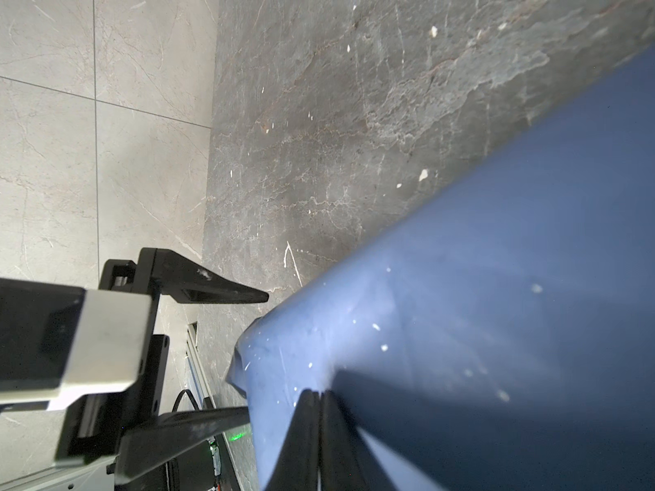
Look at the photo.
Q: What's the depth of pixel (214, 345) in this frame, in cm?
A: 48.4 cm
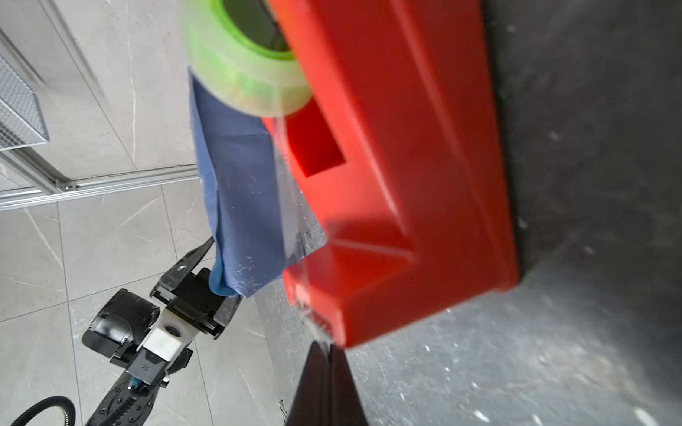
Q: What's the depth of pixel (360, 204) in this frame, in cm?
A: 7.6 cm
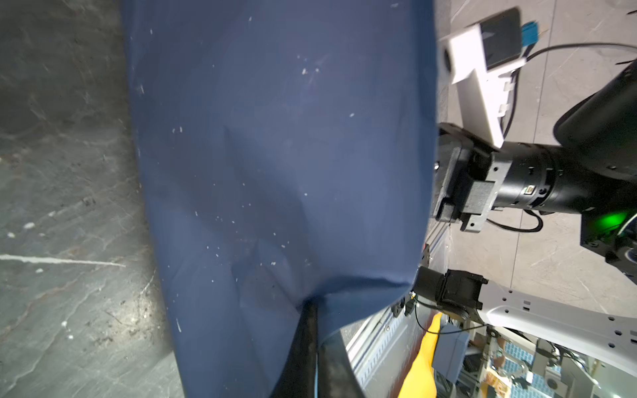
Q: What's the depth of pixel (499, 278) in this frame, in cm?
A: 71.3 cm
